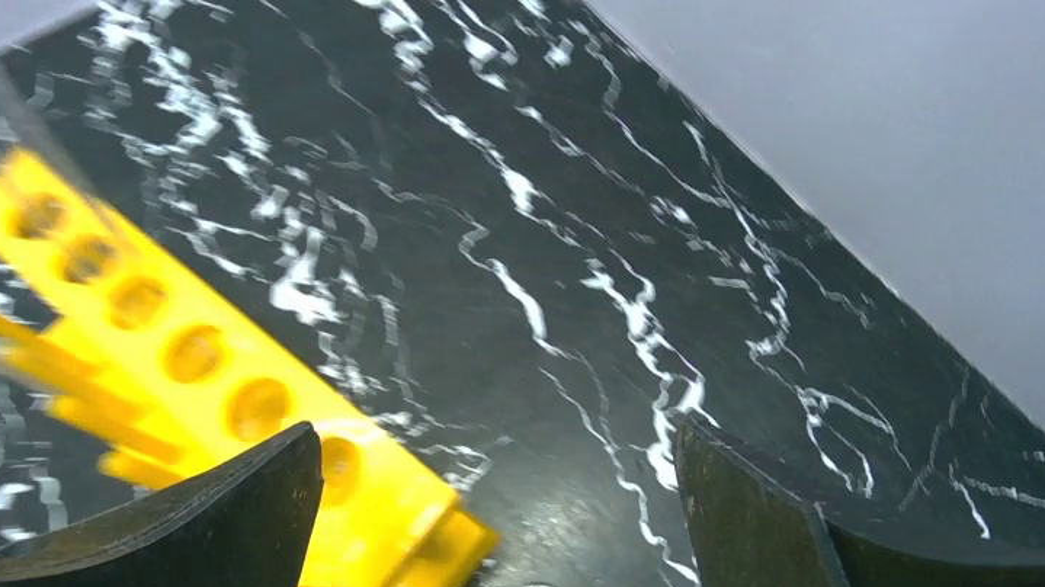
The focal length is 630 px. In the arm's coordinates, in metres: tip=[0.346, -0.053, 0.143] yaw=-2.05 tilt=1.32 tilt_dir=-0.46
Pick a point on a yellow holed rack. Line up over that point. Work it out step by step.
Yellow holed rack: at (164, 371)
Spot straight below the gripper: (515, 529)
Gap right in the image ≈ -0.106 m
Gap up in the image ≈ 0.037 m
Image right, in the arm's axes = (cos(yaw), sin(yaw)) = (cos(-2.05), sin(-2.05)) = (-0.461, -0.887)
Image up, in the arm's axes = (-sin(yaw), cos(yaw)) = (0.887, -0.461)
Move = gap right × image right + gap up × image up = -0.106 × (-0.461, -0.887) + 0.037 × (0.887, -0.461) = (0.082, 0.077) m
New position = tip + move = (0.346, -0.053) + (0.082, 0.077) = (0.428, 0.024) m
Length of the move = √(0.082² + 0.077²) = 0.112 m
Lined up before moving (within 0.02 m)? 0.112 ≥ 0.02, so no
